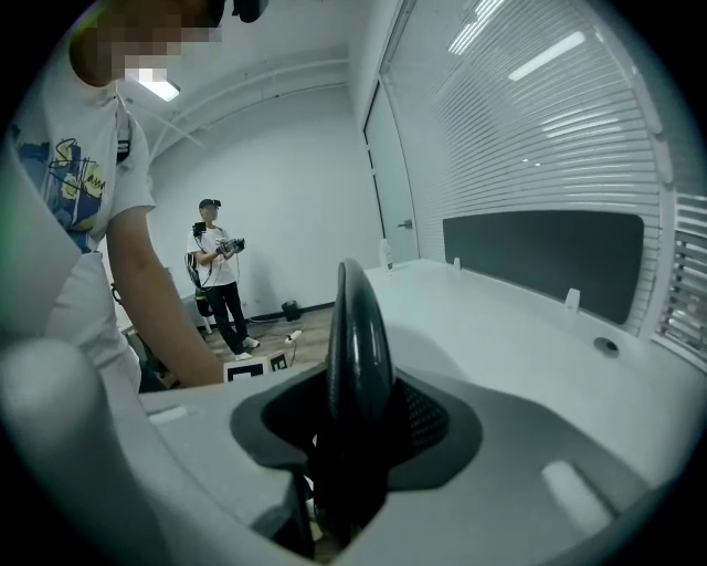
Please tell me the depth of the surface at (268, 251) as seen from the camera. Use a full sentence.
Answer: From the lens, the surface at (268, 251) is about 7 feet away.
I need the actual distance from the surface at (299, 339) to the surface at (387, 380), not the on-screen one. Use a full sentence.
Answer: Between the surface at (299, 339) and the surface at (387, 380), the distance is 6 feet.
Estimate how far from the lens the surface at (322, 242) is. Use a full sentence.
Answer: The surface at (322, 242) lies at roughly 7 feet from the camera.
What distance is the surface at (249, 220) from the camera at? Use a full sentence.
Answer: From the lens, the surface at (249, 220) is about 7 feet away.
